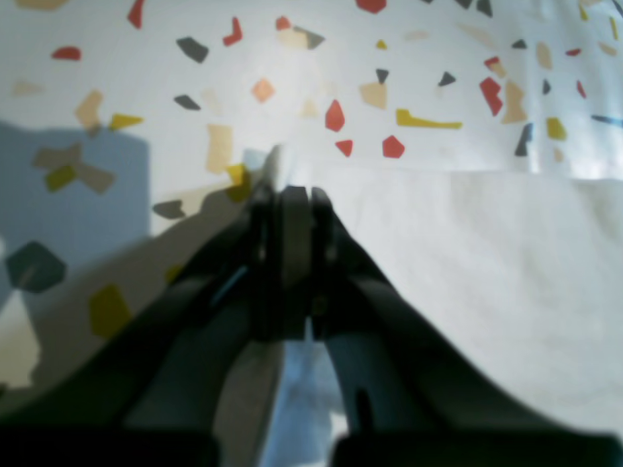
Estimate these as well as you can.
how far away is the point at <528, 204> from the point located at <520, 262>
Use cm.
I'd say 2.6 cm.
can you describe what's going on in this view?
a dark gripper reaches in from the bottom of the view, over a piece of plain white fabric. the surface underneath is white with scattered terrazzo-style flecks in red, tan, mustard and dark green. a shadow falls across the left side.
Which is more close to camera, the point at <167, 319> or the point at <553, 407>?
The point at <167, 319>, I think.
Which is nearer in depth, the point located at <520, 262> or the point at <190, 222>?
The point at <190, 222>, by the look of it.
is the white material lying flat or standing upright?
it's mostly lying flat on the surface.
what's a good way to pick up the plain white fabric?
pinch it gently near an edge and lift slowly so it doesn't drag the surface underneath.
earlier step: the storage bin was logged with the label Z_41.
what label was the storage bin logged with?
the storage bin was logged with the label Z_41.
